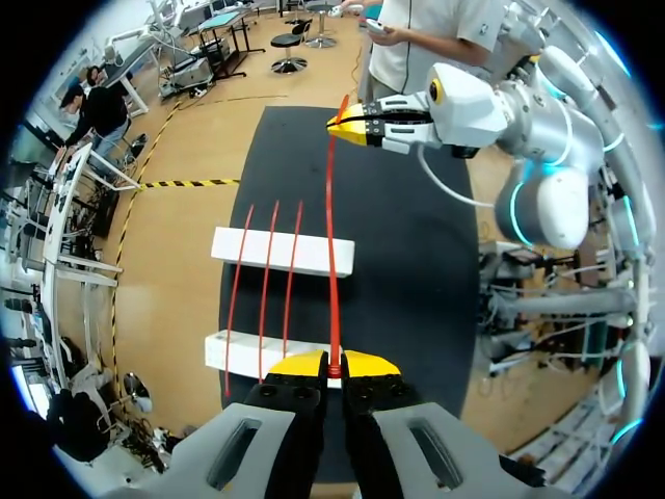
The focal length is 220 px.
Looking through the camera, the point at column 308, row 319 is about 49.0 centimeters away.
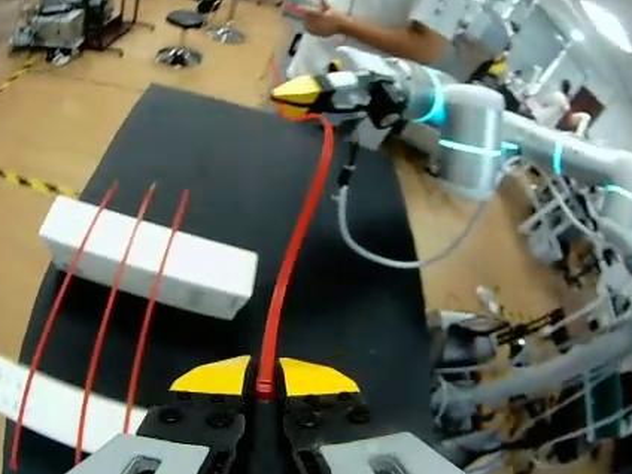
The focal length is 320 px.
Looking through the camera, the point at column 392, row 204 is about 76.2 centimeters away.
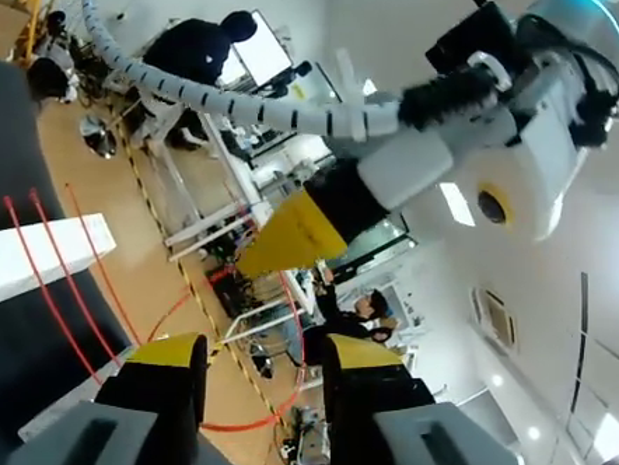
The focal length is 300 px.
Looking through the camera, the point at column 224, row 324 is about 223.3 centimeters away.
